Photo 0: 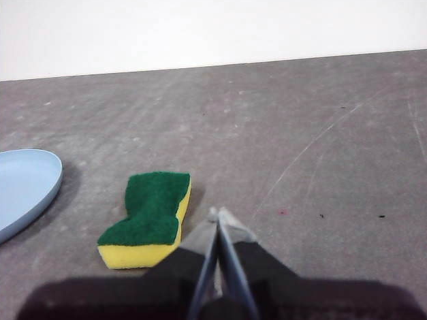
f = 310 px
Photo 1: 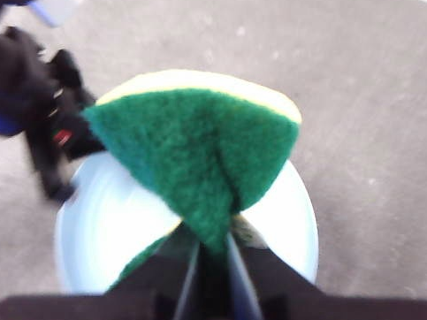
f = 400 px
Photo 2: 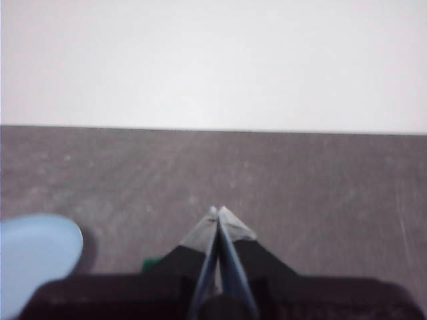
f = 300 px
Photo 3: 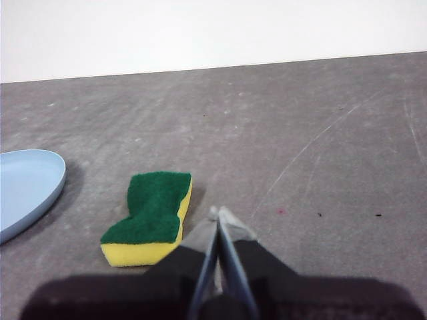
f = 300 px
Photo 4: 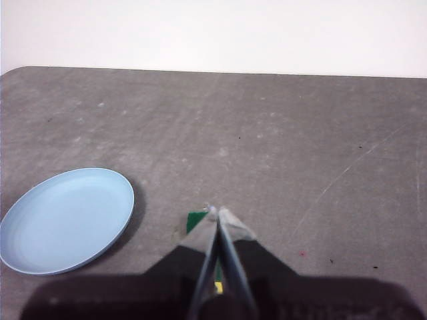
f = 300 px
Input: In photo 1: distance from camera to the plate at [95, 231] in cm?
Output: 35.2
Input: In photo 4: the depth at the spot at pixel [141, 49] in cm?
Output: 83.5
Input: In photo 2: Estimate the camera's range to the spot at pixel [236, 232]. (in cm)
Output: 10.6
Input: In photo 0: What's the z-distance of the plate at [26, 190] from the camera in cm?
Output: 38.1
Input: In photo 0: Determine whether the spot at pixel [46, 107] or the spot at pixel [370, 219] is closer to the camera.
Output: spot at pixel [370, 219]
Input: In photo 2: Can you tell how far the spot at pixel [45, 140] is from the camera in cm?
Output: 81.2
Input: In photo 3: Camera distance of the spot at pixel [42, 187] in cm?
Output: 38.1
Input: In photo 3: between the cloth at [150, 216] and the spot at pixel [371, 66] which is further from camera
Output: spot at pixel [371, 66]
